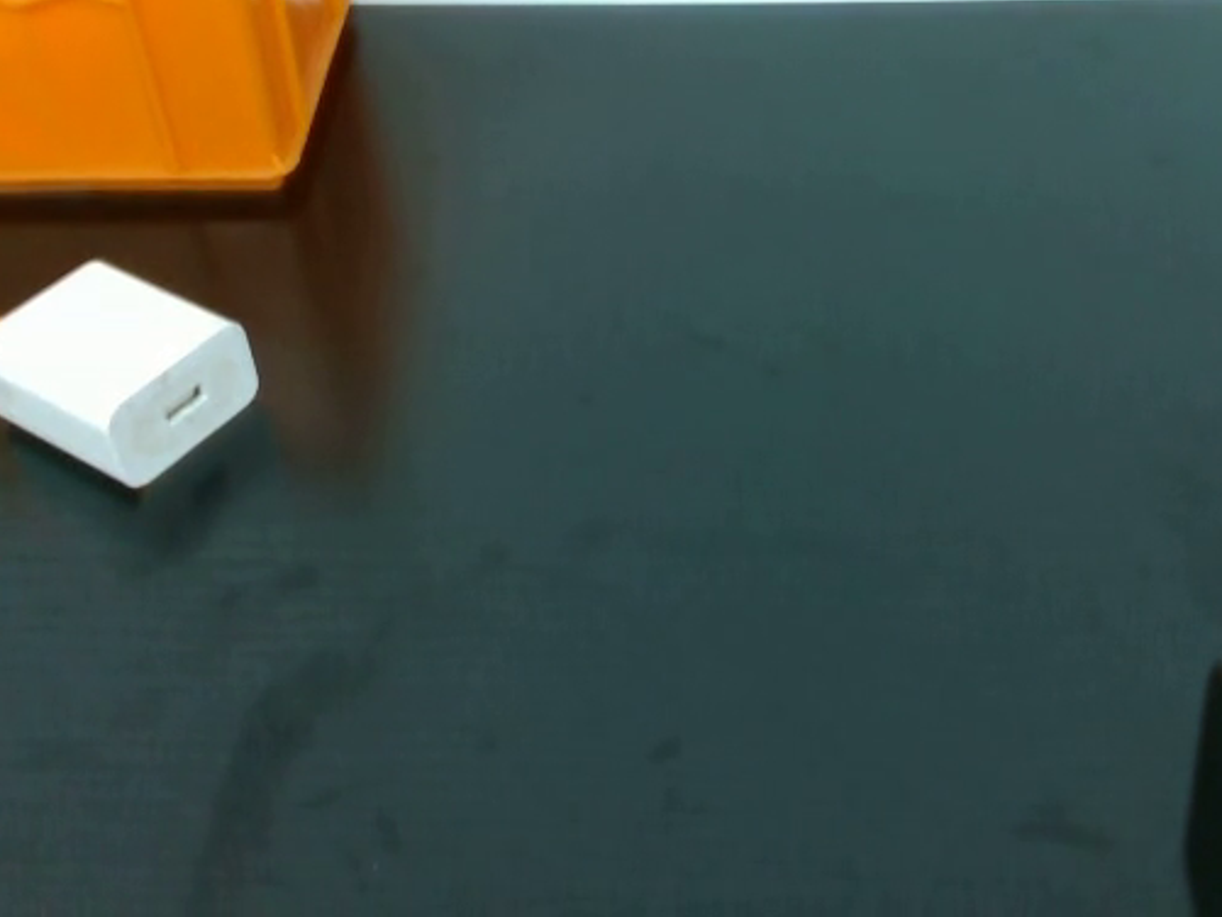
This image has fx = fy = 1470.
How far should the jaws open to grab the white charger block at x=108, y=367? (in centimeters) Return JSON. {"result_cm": 6.3}
